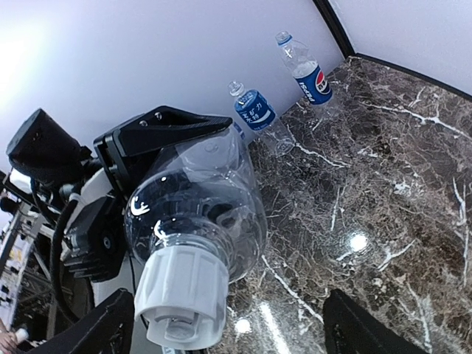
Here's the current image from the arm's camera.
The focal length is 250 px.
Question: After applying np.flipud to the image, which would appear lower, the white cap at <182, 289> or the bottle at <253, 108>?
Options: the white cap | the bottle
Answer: the bottle

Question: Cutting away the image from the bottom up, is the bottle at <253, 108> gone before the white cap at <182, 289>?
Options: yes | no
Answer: no

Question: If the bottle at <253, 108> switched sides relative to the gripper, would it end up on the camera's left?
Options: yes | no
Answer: yes

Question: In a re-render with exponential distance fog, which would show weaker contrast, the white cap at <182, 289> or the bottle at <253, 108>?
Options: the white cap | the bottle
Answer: the bottle

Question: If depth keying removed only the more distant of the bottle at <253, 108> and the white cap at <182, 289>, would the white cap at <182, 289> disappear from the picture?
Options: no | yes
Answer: no

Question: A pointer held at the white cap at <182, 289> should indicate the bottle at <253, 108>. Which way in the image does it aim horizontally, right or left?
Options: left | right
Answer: right

